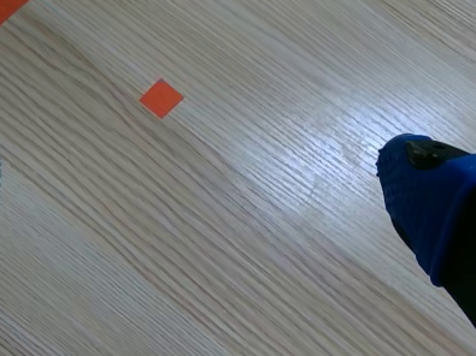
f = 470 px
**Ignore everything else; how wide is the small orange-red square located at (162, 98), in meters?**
About 0.020 meters.

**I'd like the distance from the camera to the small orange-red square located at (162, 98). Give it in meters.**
About 0.296 meters.

